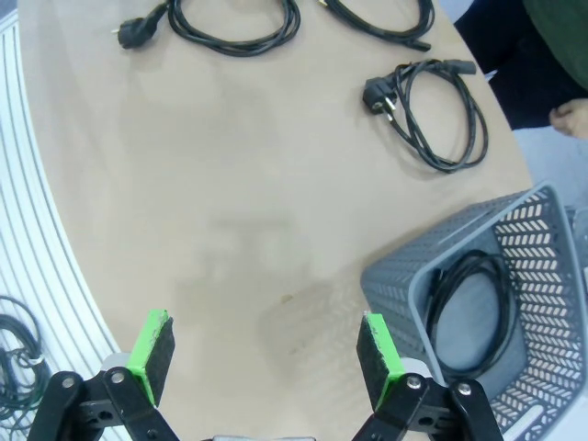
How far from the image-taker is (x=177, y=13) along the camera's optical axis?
328mm

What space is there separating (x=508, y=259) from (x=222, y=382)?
390mm

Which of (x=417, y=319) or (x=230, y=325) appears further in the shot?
(x=230, y=325)

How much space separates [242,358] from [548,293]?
0.381m

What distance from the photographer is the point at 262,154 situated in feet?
1.144

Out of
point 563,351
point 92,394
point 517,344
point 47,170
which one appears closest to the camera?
point 92,394

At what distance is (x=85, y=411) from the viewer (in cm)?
7.8

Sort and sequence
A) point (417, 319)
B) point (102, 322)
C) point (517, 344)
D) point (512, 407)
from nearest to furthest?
point (417, 319) < point (512, 407) < point (517, 344) < point (102, 322)

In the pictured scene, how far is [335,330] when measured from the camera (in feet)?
1.162

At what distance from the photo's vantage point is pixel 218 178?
33.9 cm

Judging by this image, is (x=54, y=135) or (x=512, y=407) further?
(x=512, y=407)

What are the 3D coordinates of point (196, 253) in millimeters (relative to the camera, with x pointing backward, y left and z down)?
(-332, 100, 26)

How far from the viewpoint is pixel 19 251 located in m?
0.420

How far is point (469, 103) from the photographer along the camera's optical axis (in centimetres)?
39.1

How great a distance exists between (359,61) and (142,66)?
261 mm

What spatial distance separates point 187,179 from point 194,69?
13.0 centimetres

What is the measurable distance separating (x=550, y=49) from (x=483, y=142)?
33.0cm

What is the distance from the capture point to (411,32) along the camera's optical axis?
0.379 m

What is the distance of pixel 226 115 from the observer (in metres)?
0.344

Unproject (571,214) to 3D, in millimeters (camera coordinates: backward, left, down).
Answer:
(-1072, -1177, -57)

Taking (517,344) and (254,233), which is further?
(517,344)

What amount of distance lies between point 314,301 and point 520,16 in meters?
0.695

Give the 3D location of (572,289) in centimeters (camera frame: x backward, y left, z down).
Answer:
(-29.1, -32.9, 7.3)
